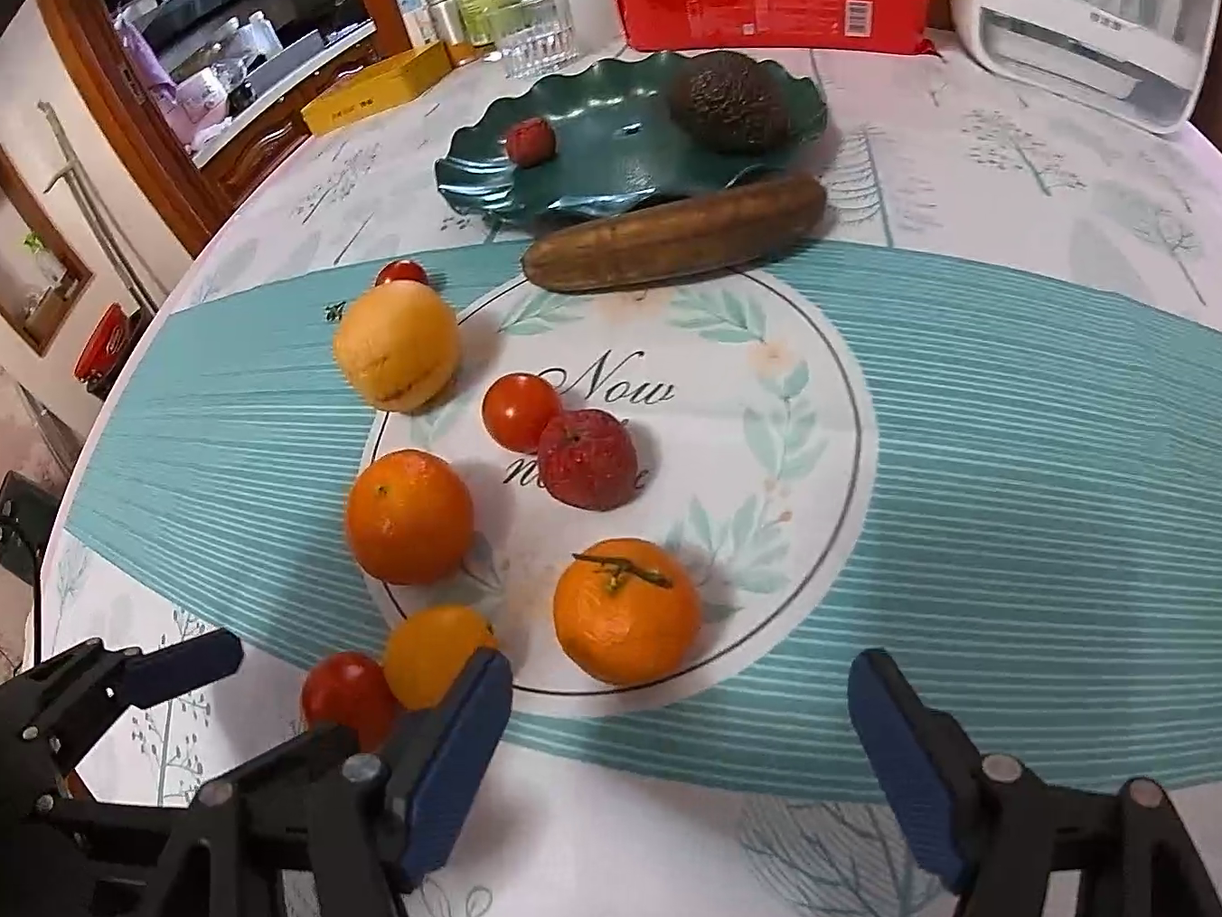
the small red fruit at [585, 450] breadth:
3 centimeters.
the avocado depth (from camera):
23 centimeters.
farther object (the small red fruit at [585, 450] | the dark green plate):
The dark green plate.
